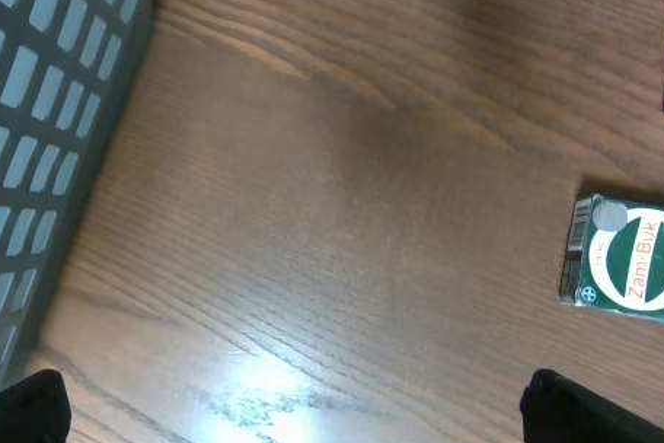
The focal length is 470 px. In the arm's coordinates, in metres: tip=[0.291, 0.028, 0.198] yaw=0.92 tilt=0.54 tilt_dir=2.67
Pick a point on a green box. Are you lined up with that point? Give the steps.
Green box: at (638, 244)
Where the gripper would land: (322, 310)
Gap right in the picture ≈ 0.174 m
Gap up in the picture ≈ 0.042 m
Picture right, in the arm's axes = (cos(yaw), sin(yaw)) = (cos(0.92), sin(0.92)) = (0.606, 0.796)
Picture up, in the arm's axes = (-sin(yaw), cos(yaw)) = (-0.796, 0.606)
Move = gap right · picture right + gap up · picture up = 0.174 · (0.606, 0.796) + 0.042 · (-0.796, 0.606) = (0.072, 0.164) m
Target = tip + move = (0.291, 0.028) + (0.072, 0.164) = (0.363, 0.192) m
Length of the move = √(0.072² + 0.164²) = 0.179 m
Lined up (within 0.02 m)? 0.179 ≥ 0.02, so no
